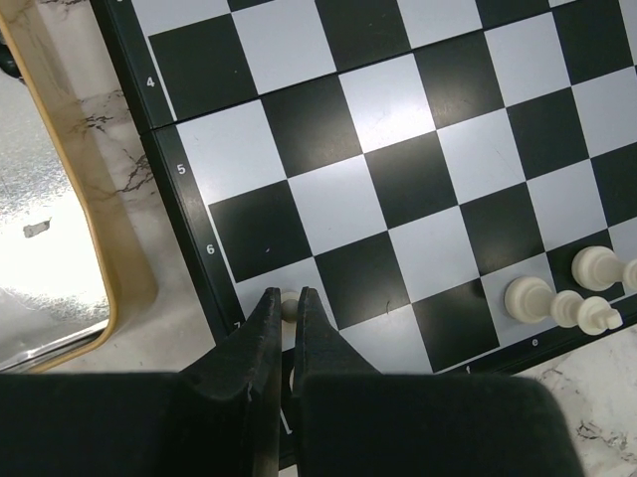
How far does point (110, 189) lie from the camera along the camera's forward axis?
0.554ft

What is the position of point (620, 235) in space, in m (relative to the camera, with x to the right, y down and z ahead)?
(0.132, -0.001, 0.188)

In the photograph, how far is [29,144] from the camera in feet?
0.537

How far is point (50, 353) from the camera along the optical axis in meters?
0.167

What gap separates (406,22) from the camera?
169mm

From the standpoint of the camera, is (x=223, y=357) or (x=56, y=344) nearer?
(x=223, y=357)

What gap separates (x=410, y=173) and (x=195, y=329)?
0.357 ft

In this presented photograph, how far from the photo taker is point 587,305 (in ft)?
0.475

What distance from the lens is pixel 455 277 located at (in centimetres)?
17.7

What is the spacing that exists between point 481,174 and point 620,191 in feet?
0.216

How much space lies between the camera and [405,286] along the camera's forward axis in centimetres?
17.4

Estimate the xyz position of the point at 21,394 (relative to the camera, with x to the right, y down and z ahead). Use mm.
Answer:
(-23, 12, 33)

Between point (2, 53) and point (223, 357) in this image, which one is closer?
point (223, 357)

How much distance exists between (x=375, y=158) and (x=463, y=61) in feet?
0.176

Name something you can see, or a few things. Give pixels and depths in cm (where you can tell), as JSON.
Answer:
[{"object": "cream pawn", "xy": [290, 307]}, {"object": "board", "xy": [445, 129], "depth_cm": 17.4}]

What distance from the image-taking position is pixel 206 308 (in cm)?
16.5

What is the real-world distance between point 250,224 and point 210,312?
0.037 m

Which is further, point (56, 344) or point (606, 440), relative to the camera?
point (606, 440)
